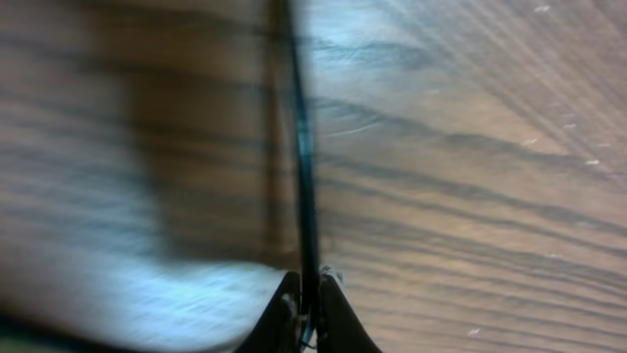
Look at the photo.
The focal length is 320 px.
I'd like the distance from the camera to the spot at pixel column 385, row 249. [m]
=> 0.113 m
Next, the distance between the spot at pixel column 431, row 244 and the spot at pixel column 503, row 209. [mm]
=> 31 mm
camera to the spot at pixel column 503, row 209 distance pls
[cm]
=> 11.9 cm
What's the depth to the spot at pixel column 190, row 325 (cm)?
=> 10.6 cm
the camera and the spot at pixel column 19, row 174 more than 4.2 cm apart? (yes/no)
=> Yes
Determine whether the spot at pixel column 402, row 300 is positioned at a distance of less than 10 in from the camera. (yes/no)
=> Yes
